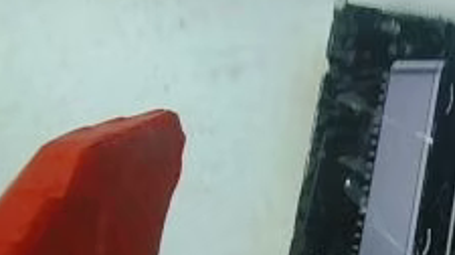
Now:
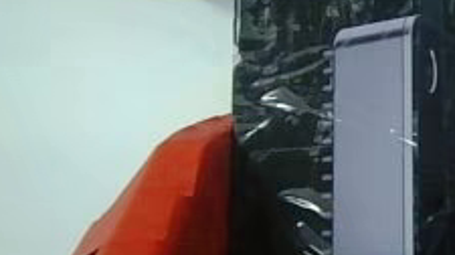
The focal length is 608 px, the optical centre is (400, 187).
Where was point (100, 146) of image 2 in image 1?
[88, 107]
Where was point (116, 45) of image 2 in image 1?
[94, 16]
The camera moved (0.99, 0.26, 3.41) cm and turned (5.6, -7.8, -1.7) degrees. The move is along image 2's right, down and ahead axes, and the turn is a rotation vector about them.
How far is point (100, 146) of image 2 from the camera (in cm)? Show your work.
Same point in image 1: (88, 107)
Lens distortion: small
Corrected for the turn = (88, 107) rotated by (-5.6, 7.8, 1.7) degrees = (190, 162)
Parallax in x = 190 - 100 = 90 px
Pixels from centre = 190 - 400 = -210 px
Depth = (focal length * move right - pixels from centre * move ahead) / parallax = (608 * 0.99 - (-210) * 3.41) / 90 = (601.92 - (-716.1)) / 90 = 1318.02 / 90 = 14.6 cm
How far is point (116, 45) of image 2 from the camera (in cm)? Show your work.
Same point in image 1: (94, 16)
Lens distortion: small
Corrected for the turn = (94, 16) rotated by (-5.6, 7.8, 1.7) degrees = (201, 79)
Parallax in x = 201 - 116 = 85 px
Pixels from centre = 201 - 400 = -199 px
Depth = (focal length * move right - pixels from centre * move ahead) / parallax = (608 * 0.99 - (-199) * 3.41) / 85 = (601.92 - (-678.59)) / 85 = 1280.51 / 85 = 15.1 cm
